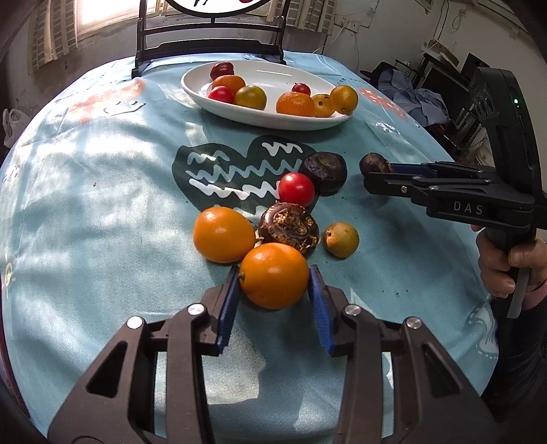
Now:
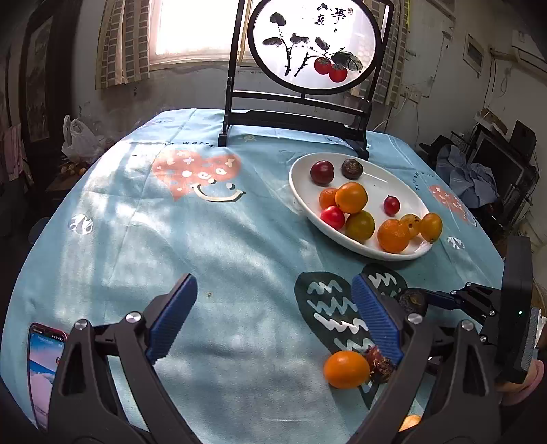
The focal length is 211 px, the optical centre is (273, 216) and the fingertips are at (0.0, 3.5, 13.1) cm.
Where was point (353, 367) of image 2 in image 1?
[224, 225]
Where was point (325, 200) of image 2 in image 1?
[214, 85]
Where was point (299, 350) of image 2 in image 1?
[172, 220]
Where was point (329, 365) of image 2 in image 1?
[195, 227]
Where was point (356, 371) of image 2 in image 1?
[229, 233]
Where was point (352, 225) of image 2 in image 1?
[241, 99]
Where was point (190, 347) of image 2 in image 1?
[73, 235]
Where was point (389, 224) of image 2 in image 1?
[287, 96]
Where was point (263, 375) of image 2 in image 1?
[130, 252]
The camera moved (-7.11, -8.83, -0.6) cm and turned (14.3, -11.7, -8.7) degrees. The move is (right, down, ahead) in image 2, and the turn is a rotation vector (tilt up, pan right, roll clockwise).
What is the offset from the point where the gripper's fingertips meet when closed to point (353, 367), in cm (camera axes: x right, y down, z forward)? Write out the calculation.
In image 1: (224, 225)
Lens distortion: too large to triangulate
Estimated depth ≈ 12.5 cm
Right of the camera ≈ 6.3 cm
Down from the camera ≈ 11.8 cm
Offset = (right, down, depth) − fingertips = (6.3, 11.8, 12.5) − (0.0, 3.5, 13.1) = (6.3, 8.3, -0.6) cm
Is that point where the fingertips would close? no
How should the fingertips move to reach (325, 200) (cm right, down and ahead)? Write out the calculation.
In image 1: (214, 85)
Lens distortion: too large to triangulate
Estimated depth ≈ 27.3 cm
Right of the camera ≈ 6.9 cm
Down from the camera ≈ -2.1 cm
Offset = (right, down, depth) − fingertips = (6.9, -2.1, 27.3) − (0.0, 3.5, 13.1) = (6.9, -5.6, 14.2) cm
Is that point where the fingertips would close? no
